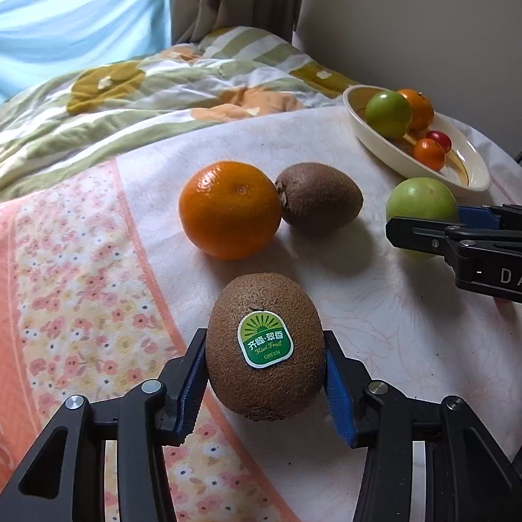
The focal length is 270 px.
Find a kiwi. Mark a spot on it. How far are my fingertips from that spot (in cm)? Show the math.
Where the fingertips would meet: at (265, 338), depth ≈ 13.1 cm
Kiwi: at (275, 392), depth ≈ 8.5 cm
Ahead = object depth − fingertip depth = 8.5 − 13.1 = -4.6 cm
Right of the fingertips ≈ 0.4 cm
Down from the fingertips ≈ 0.8 cm
Total distance = √(ahead² + right² + down²) = √((-4.6)² + 0.4² + 0.8²) = 4.7 cm
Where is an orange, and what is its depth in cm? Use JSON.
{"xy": [229, 202], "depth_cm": 12.9}
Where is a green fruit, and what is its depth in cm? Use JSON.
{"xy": [387, 113], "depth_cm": 22.2}
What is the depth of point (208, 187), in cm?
12.9
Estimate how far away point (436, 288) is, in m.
0.170
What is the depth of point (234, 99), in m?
0.591
